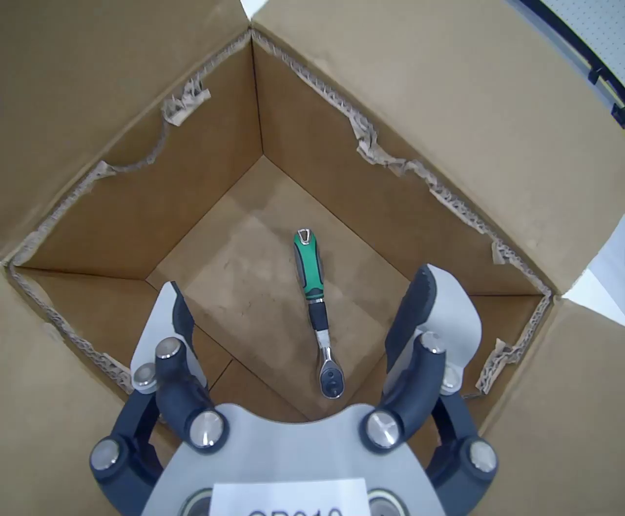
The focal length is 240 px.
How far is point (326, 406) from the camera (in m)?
0.281
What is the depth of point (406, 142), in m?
0.168
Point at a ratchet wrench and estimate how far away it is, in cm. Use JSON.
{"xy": [315, 303], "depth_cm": 27.5}
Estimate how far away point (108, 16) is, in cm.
10.8
